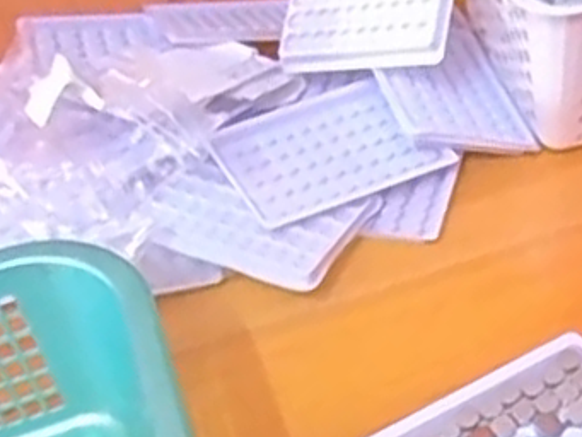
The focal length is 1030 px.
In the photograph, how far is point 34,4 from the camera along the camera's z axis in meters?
0.758

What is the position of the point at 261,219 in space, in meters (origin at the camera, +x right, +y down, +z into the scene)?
(-0.016, 0.001, 0.605)

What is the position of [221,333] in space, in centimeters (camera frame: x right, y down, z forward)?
(-3.9, 6.5, 57.8)

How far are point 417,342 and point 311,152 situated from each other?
154 mm

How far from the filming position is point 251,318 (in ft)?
1.907

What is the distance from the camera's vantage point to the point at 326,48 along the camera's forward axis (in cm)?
67.6

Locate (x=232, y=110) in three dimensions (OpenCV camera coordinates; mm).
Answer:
(-36, -68, 668)

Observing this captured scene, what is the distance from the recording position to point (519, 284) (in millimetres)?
567

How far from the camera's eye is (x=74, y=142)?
2.071 ft

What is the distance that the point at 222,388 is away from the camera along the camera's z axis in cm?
55.0

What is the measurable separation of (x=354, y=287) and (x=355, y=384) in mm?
69

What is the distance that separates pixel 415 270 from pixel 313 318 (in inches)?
2.61

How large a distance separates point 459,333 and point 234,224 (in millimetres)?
146

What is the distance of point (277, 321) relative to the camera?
576 mm

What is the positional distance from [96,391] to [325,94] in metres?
0.264

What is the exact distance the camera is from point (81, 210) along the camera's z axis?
61.5 centimetres

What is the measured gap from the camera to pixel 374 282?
1.926 feet
